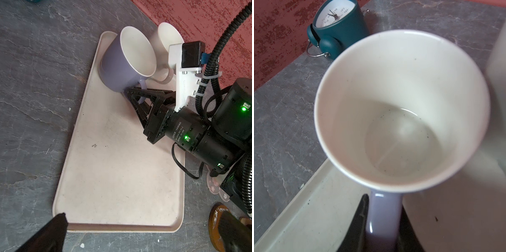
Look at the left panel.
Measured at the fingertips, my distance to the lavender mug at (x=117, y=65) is 24.9 cm.
